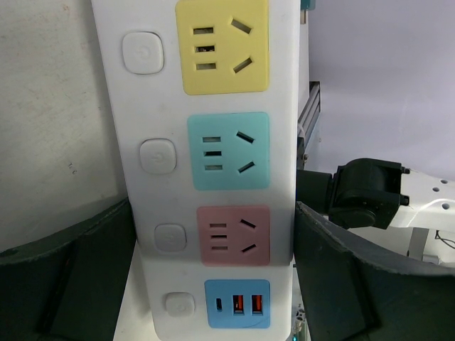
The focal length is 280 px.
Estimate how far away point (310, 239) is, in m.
0.113
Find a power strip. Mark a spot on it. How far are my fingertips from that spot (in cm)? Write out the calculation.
Where the fingertips would meet: pixel (215, 205), depth ~ 14.9 cm
Power strip: pixel (202, 71), depth ~ 10.4 cm
Forward = object depth - fingertip depth = 10.4 - 14.9 = -4.5 cm
Right of the fingertips ~ -0.3 cm
Down from the fingertips ~ -5.5 cm
Straight-line distance = sqrt(forward**2 + right**2 + down**2) = sqrt((-4.5)**2 + (-0.3)**2 + (-5.5)**2) = 7.1 cm
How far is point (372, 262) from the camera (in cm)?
7.0
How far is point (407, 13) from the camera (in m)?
0.458
